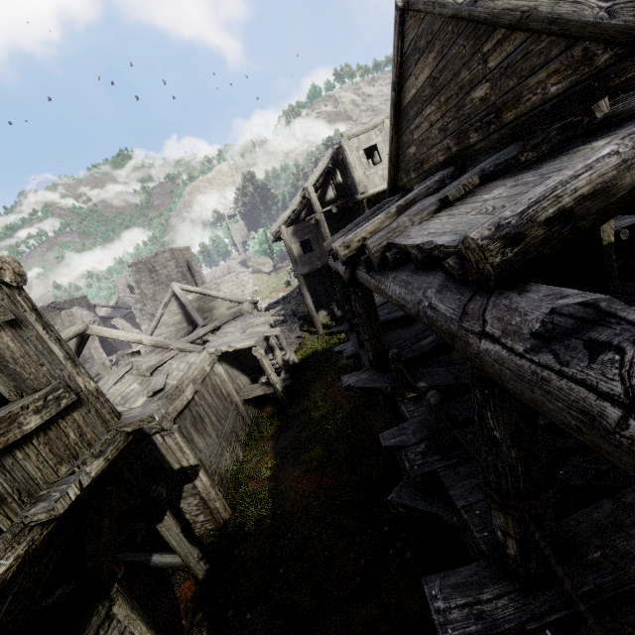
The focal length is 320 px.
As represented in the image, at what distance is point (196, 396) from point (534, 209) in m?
12.7

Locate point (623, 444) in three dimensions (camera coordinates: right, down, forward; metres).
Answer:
(1.01, 0.42, 1.05)

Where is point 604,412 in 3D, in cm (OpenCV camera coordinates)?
(100, 33, 111)

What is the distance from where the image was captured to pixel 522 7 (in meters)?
3.39

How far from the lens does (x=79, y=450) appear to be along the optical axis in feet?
13.3

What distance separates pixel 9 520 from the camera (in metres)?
3.10

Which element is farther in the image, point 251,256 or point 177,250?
point 251,256

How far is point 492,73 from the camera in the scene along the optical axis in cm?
420

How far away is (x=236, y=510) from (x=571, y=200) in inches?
452

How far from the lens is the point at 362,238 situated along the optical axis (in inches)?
232

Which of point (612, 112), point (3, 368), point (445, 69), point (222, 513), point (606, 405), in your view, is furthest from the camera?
point (222, 513)

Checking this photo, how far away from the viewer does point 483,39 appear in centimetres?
411

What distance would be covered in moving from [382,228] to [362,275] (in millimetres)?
1115

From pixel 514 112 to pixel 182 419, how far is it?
11.8 m

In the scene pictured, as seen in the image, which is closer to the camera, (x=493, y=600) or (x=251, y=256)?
(x=493, y=600)

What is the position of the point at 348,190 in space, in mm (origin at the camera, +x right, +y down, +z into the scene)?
(1775, -7241, 18031)

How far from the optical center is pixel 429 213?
13.4ft

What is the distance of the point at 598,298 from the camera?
4.73ft

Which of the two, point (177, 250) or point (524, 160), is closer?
point (524, 160)

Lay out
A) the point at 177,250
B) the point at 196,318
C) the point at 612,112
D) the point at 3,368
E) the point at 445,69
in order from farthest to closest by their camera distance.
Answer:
the point at 177,250
the point at 196,318
the point at 445,69
the point at 3,368
the point at 612,112

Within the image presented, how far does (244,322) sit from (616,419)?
16849mm

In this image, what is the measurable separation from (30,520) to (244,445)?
11.2 meters

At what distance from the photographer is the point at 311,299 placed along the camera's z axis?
22.1 meters
